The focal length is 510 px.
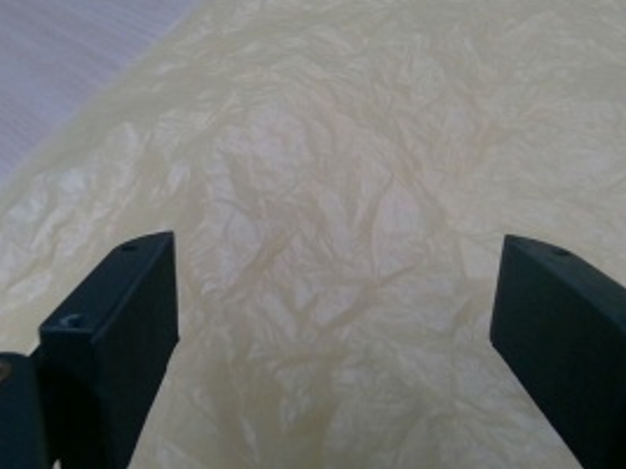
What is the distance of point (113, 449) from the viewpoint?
0.225 feet

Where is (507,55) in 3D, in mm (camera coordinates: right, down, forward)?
(71, -66, 190)

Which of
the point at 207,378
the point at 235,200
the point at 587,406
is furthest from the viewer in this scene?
the point at 235,200

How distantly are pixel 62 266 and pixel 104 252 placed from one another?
0.040ft

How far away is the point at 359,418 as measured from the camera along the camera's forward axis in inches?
5.00

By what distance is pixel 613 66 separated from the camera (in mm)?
188

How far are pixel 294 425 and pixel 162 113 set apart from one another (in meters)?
0.109

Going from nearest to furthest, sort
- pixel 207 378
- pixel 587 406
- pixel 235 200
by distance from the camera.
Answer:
pixel 587 406 → pixel 207 378 → pixel 235 200

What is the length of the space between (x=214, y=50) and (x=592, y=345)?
161mm

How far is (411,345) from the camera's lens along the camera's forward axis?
13.6cm

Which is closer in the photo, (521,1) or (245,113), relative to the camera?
(245,113)

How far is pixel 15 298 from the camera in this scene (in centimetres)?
13.6

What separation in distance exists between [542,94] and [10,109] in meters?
0.186

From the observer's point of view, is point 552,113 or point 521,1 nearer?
point 552,113

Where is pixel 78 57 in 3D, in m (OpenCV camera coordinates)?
(-0.088, -0.067, 0.185)

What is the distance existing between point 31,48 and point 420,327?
17.4 cm

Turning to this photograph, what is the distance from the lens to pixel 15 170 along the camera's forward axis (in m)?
0.158

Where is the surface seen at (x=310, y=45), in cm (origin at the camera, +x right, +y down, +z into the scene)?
(-0.1, -7.1, 19.0)

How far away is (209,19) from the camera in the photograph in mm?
197

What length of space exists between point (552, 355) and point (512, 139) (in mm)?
104

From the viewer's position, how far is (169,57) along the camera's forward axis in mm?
185

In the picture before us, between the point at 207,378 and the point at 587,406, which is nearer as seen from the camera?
the point at 587,406

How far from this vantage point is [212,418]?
0.413 ft
